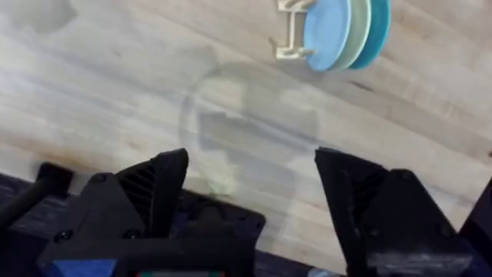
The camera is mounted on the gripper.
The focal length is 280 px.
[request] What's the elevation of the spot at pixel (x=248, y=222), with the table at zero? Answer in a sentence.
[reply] It's 0.7 in up.
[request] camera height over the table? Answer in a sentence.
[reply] The camera is at 17.6 in.
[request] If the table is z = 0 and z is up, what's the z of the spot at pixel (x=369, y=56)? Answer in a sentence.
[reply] It's 3.8 in up.
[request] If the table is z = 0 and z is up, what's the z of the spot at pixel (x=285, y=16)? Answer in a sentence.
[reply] Its height is 0.0 in.
